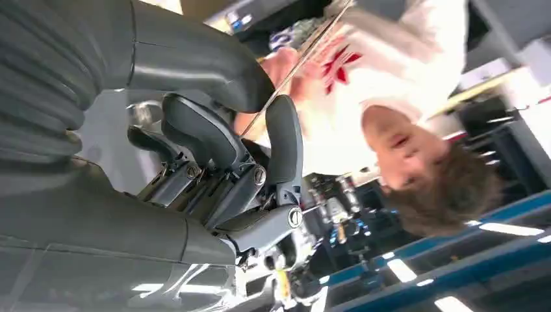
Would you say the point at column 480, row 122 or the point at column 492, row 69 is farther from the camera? the point at column 480, row 122
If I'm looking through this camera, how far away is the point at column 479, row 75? approximately 2.31 m
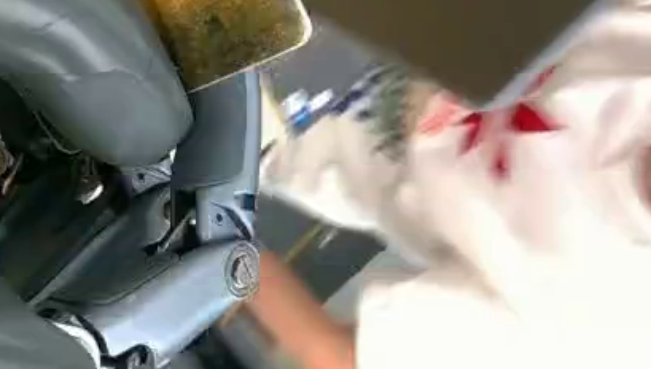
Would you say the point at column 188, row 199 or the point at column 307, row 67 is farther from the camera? the point at column 307, row 67
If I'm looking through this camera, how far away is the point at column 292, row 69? approximately 0.60 m
